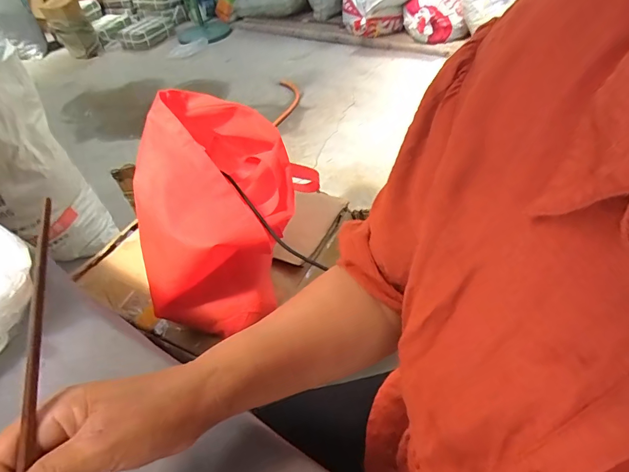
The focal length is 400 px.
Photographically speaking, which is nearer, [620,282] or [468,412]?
[620,282]

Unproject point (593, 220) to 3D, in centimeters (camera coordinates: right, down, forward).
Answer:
(11.9, -0.7, 17.1)

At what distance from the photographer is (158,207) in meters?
0.555

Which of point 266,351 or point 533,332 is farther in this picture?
point 266,351

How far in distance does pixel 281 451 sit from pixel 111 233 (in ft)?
5.026

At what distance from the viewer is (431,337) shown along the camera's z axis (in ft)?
0.838

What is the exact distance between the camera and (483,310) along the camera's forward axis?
0.728ft

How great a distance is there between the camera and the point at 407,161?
0.915 ft

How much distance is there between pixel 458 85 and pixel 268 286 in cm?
45.6

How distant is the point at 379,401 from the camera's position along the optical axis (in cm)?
50.2

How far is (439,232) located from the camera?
24.2cm

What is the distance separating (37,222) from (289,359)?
146.6cm

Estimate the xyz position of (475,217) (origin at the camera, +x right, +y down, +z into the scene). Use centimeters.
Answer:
(9.0, -1.0, 22.3)

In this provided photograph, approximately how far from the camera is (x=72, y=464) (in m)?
0.207

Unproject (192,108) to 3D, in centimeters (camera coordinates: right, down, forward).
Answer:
(-20.1, -21.1, 66.1)

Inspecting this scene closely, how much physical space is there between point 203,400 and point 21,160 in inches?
50.69

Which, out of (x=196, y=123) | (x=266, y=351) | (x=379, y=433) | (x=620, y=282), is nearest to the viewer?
(x=620, y=282)

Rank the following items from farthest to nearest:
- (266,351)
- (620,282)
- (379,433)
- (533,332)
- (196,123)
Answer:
(196,123) > (379,433) > (266,351) > (533,332) > (620,282)

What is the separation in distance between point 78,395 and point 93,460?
0.038 meters

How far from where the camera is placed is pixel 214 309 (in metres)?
0.615

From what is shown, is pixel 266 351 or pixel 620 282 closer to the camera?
pixel 620 282

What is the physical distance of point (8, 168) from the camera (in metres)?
1.239

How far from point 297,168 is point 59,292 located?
0.386 metres
